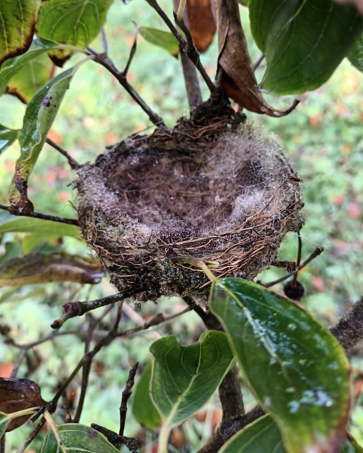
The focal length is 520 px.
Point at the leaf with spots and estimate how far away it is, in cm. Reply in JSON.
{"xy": [36, 137], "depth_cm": 15.4}
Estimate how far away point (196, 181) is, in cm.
23.4
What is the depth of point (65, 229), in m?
0.197
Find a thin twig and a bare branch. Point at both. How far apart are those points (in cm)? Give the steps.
Thin twig: at (89, 306), depth: about 14.1 cm
Bare branch: at (126, 85), depth: about 18.3 cm
Offset across the image: about 7.1 cm
Depth offset = 18.3 - 14.1 = 4.2 cm
Straight-line distance = sqrt(offset across the image^2 + depth offset^2) = sqrt(7.1^2 + 4.2^2) = 8.2 cm
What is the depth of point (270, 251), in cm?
16.7
